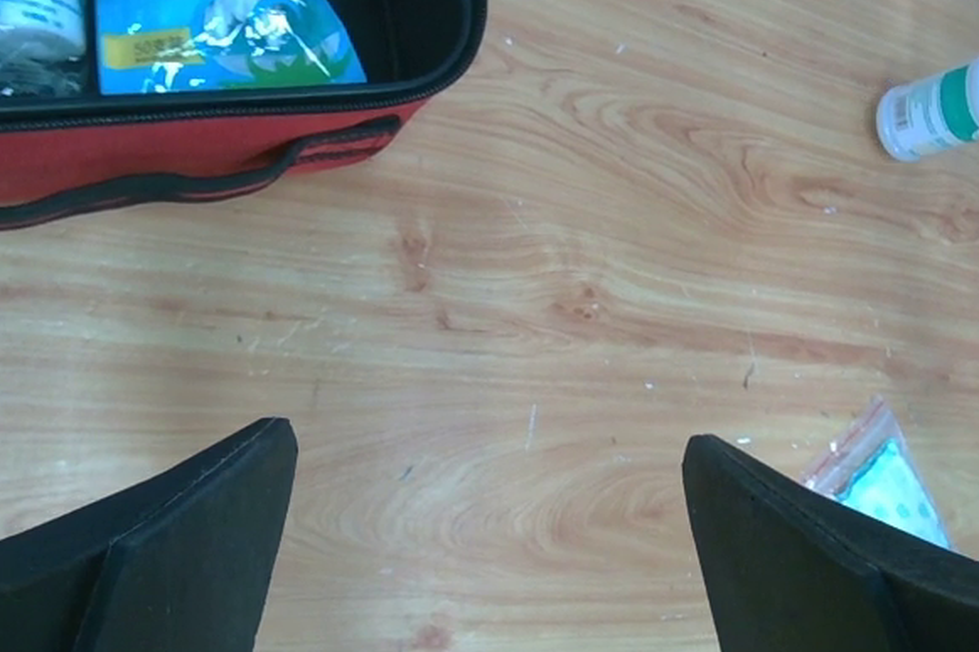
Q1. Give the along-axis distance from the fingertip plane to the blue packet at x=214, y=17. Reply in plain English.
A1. Along the gripper's pointing direction, the blue packet at x=214, y=17 lies ahead of the fingertips by 17.7 cm.

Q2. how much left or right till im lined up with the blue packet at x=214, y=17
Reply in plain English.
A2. The left/right gap between the gripper fingers and the blue packet at x=214, y=17 measures 10.2 cm left.

